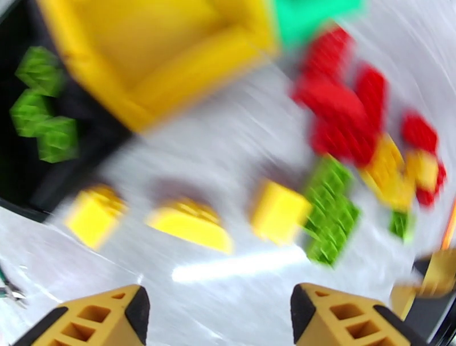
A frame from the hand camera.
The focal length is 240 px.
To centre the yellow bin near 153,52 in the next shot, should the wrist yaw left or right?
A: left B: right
A
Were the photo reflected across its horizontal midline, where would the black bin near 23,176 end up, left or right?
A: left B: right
A
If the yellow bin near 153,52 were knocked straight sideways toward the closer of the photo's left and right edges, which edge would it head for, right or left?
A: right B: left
B
